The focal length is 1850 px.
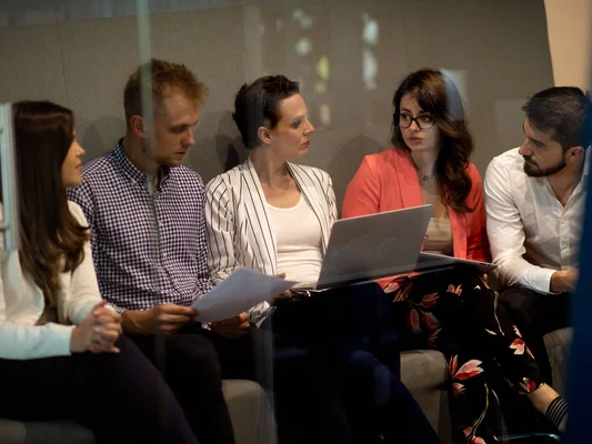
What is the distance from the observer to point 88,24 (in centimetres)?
458

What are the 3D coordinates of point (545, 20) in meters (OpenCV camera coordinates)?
(0.74, -0.60, 5.51)

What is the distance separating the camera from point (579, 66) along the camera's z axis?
18.3ft

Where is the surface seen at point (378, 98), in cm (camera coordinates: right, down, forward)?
(23, -35, 519)

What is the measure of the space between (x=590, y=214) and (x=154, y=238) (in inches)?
43.3

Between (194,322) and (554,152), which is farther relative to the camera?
(554,152)

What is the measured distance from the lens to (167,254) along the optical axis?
468 centimetres

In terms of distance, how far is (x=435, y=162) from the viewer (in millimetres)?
5334

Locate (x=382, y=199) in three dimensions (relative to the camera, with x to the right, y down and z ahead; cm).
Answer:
(24, -6, 516)

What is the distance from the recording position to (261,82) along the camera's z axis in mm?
4897

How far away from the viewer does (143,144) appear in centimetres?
464

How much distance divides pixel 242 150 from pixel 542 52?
45.0 inches

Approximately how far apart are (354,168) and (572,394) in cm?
111

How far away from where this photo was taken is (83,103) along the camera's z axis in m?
4.56

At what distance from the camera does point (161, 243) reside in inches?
183

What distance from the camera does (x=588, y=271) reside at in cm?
426

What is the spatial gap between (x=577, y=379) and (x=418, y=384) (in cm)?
109

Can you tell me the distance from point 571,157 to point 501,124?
0.78 ft

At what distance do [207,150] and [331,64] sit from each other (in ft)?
1.64
